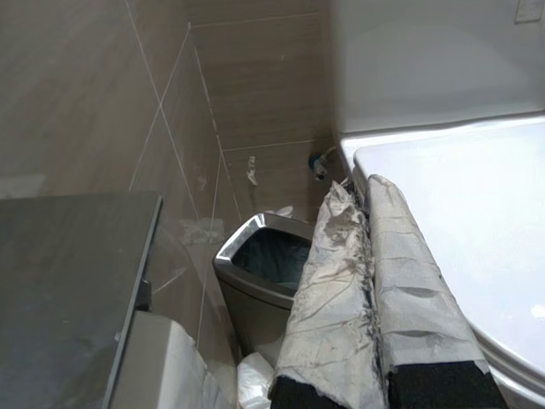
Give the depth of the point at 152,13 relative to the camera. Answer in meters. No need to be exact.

I'd estimate 0.71 m.

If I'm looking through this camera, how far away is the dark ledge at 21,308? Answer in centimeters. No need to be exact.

About 24 cm.

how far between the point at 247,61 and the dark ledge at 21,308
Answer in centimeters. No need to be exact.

Around 89 cm, point to point.

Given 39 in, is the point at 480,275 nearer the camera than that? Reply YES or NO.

YES

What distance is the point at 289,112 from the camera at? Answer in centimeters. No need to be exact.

The depth is 112 cm.

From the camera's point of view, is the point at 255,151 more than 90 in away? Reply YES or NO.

NO

